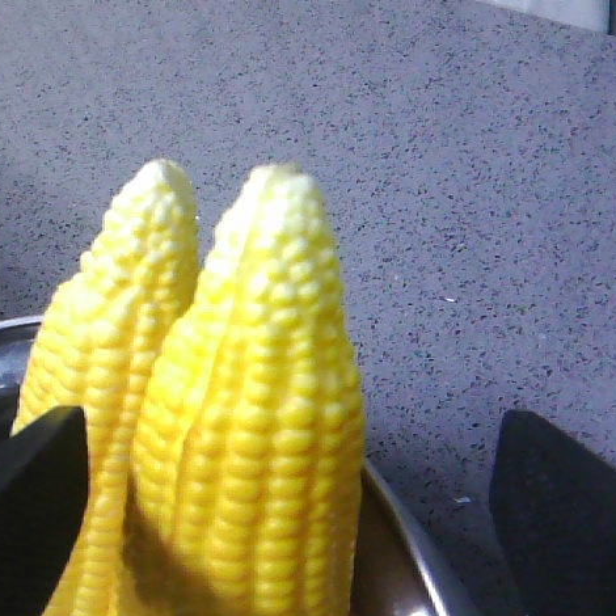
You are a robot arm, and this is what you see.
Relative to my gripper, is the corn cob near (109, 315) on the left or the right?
Left.
